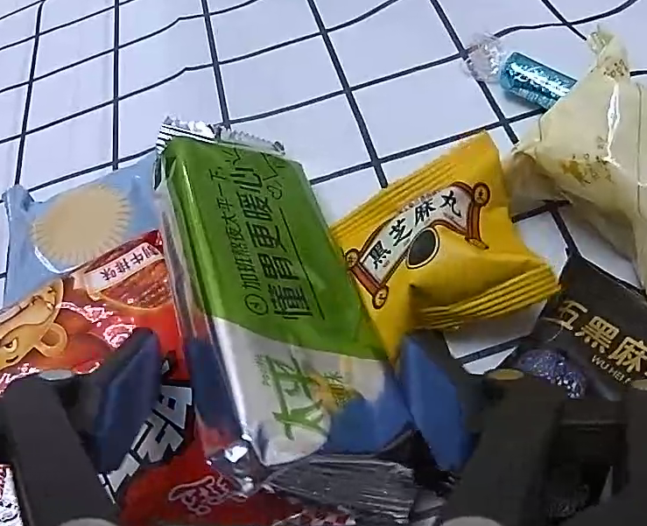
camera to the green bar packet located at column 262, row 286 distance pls about 159 mm
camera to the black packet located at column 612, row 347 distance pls about 141 mm
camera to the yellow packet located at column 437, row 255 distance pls about 165 mm
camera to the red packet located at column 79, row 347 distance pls about 170 mm
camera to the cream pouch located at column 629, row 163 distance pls about 151 mm
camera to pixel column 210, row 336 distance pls about 147 mm
